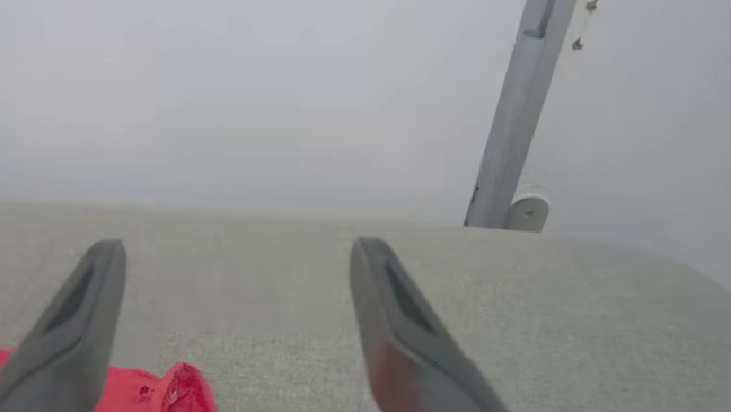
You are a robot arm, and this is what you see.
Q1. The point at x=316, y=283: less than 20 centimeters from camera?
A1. No.

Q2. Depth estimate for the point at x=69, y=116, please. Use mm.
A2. 533 millimeters.

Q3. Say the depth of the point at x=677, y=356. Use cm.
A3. 39.8 centimeters.

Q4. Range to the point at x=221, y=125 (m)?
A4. 0.571 meters.

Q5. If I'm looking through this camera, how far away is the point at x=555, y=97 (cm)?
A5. 66.1 centimeters.

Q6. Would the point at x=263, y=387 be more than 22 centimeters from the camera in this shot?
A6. Yes.

